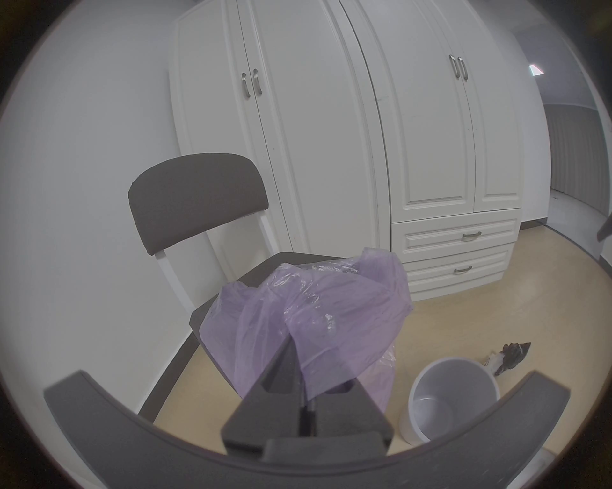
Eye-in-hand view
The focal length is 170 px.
Input: Is the point at [416, 173] or is the point at [388, 107] the farther one from the camera?
[A] the point at [388, 107]
[B] the point at [416, 173]
Output: B
Input: Along the viewing direction, how far away is the point at [185, 342]?
[A] 66.1 cm
[B] 118.7 cm
[C] 36.8 cm
Output: A
Input: The point at [430, 252] or the point at [434, 170], which one's closer?
[A] the point at [430, 252]
[B] the point at [434, 170]
Output: B
Input: camera to the point at [253, 126] distance pls
[A] 78.4 cm
[B] 30.9 cm
[C] 49.2 cm
[D] 124.9 cm
Output: C
Input: How far would I have to move to get from the point at [185, 342] to the point at [388, 107] in a straight line?
[A] 133.6 cm
[B] 347.6 cm
[C] 560.6 cm
[D] 215.5 cm
Output: A
